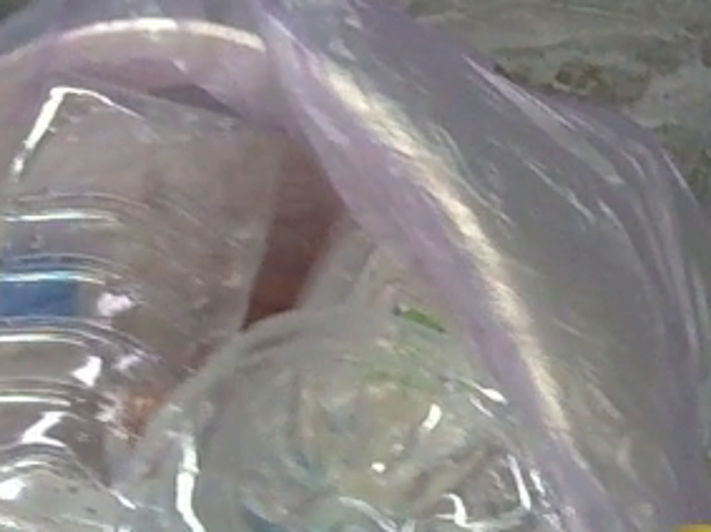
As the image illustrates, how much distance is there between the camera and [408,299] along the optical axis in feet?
0.67

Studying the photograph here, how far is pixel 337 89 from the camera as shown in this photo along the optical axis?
0.555 ft

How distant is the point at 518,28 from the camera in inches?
20.66

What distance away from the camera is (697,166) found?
1.486 ft

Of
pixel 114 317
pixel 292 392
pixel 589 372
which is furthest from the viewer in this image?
pixel 114 317

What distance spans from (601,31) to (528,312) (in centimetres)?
38.4

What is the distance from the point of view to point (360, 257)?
21.8cm

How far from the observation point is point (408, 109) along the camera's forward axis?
0.538ft

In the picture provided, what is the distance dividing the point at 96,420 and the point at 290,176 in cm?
6.8

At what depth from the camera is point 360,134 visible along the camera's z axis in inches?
6.61

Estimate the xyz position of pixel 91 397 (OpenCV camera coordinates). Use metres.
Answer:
(-0.058, 0.029, 0.218)

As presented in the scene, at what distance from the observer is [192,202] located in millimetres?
215

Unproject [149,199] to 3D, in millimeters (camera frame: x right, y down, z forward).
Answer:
(-45, -15, 213)

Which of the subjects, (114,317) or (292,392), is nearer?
(292,392)

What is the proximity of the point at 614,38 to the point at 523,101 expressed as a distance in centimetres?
35.0

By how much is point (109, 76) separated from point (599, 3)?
35.2cm

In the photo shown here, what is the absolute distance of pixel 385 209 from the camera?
0.561ft

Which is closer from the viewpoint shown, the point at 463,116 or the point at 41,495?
the point at 463,116

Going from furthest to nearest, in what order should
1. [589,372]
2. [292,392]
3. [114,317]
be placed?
1. [114,317]
2. [292,392]
3. [589,372]

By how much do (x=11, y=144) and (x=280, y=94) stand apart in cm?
6.1

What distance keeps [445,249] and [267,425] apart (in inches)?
2.10

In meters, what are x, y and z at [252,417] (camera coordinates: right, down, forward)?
(-0.019, 0.029, 0.189)
